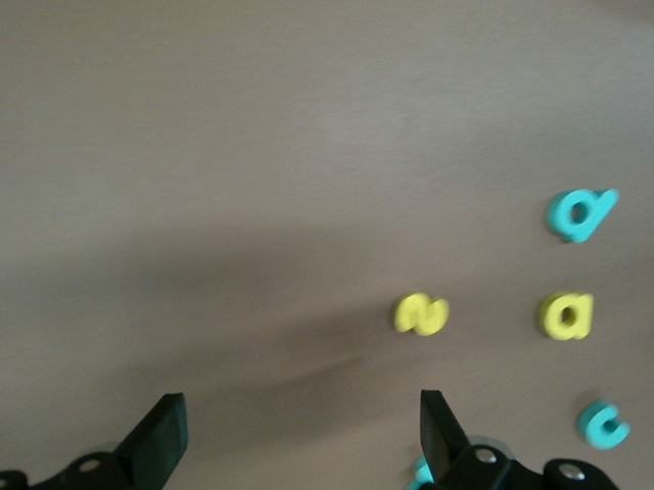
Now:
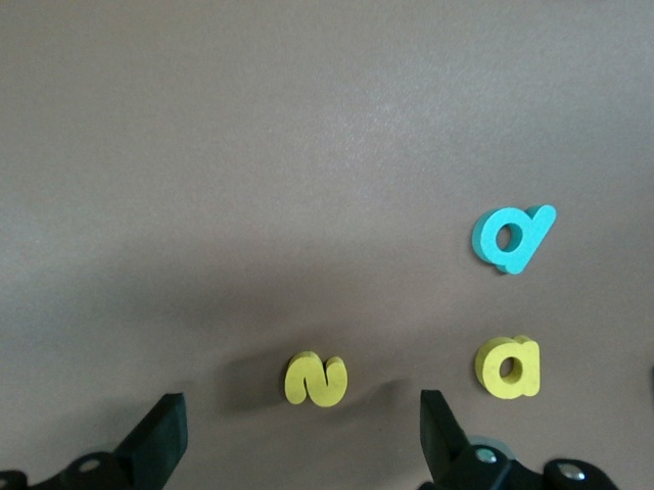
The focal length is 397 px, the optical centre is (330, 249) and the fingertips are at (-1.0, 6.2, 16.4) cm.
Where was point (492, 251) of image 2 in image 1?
[563, 223]
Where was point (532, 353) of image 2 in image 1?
[587, 304]
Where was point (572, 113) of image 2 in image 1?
[637, 117]
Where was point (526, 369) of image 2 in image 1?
[580, 317]
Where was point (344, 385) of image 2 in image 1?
[444, 318]
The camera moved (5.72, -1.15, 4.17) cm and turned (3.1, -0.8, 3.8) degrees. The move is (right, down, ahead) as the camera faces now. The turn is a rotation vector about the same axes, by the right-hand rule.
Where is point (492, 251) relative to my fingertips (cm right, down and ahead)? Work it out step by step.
Match in image 1: (563, 223)
Lens distortion: small
Corrected for the turn = (563, 223) rotated by (-3.1, 0.8, -3.8) degrees = (568, 229)
Shift in x = 568 - 492 = 76 px
Pixels from centre = 568 - 330 = 238 px
Depth = (focal length * move right - pixels from centre * move ahead) / shift = (397 * 5.72 - 238 * 4.17) / 76 = (2270.84 - 992.46) / 76 = 1278.38 / 76 = 16.8 cm
Right of the camera = (x - centre x) * depth / focal length = (492 - 330) * 16.8 / 397 = 6.9 cm
Down from the camera = (y - centre y) * depth / focal length = (251 - 249) * 16.8 / 397 = 0.1 cm
From the fingertips = (right, down, depth) - fingertips = (6.9, 0.1, 16.8) - (-1.0, 6.2, 16.4) = (7.9, -6.1, 0.4) cm
Between the fingers? no
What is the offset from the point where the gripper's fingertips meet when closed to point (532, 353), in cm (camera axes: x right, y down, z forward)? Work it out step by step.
Match in image 1: (587, 304)
Lens distortion: small
Corrected for the turn = (587, 304) rotated by (-3.1, 0.8, -3.8) degrees = (601, 309)
Shift in x = 601 - 532 = 69 px
Pixels from centre = 601 - 330 = 271 px
Depth = (focal length * move right - pixels from centre * move ahead) / shift = (397 * 5.72 - 271 * 4.17) / 69 = (2270.84 - 1130.07) / 69 = 1140.77 / 69 = 16.5 cm
Right of the camera = (x - centre x) * depth / focal length = (532 - 330) * 16.5 / 397 = 8.4 cm
Down from the camera = (y - centre y) * depth / focal length = (353 - 249) * 16.5 / 397 = 4.3 cm
From the fingertips = (right, down, depth) - fingertips = (8.4, 4.3, 16.5) - (-1.0, 6.2, 16.4) = (9.4, -1.9, 0.1) cm
Between the fingers? no
